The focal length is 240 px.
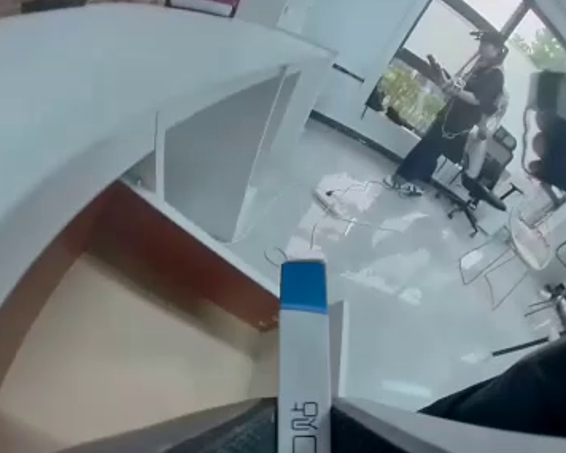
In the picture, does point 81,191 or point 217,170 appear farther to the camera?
point 217,170

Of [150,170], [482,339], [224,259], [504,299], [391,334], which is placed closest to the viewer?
[150,170]

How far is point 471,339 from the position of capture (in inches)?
46.26

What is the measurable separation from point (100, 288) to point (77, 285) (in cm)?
2.7

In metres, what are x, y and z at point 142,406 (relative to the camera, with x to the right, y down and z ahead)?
(-0.160, 0.187, 0.194)

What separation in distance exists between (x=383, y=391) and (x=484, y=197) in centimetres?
233.1

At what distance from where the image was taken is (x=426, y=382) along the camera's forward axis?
0.903 m

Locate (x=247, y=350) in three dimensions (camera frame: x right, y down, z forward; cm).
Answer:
(-5.5, 18.0, 31.8)

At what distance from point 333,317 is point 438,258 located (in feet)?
5.736

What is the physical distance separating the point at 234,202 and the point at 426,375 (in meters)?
1.226

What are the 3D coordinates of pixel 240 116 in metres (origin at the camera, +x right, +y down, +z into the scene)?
(-0.118, -0.311, 0.666)

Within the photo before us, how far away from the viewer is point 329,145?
2.032 m

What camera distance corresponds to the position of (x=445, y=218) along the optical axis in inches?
82.75

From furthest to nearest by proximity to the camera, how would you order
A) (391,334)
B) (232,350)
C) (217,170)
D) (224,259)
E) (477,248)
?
(477,248)
(391,334)
(217,170)
(232,350)
(224,259)

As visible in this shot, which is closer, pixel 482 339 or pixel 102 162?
pixel 102 162

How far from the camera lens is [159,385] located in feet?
0.718

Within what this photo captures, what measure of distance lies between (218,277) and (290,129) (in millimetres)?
1392

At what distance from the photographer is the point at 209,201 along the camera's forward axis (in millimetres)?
878

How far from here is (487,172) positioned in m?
2.184

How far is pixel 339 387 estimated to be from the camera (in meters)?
0.202

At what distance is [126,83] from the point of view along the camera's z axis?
94 millimetres

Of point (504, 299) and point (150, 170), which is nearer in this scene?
point (150, 170)

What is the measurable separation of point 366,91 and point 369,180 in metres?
0.994
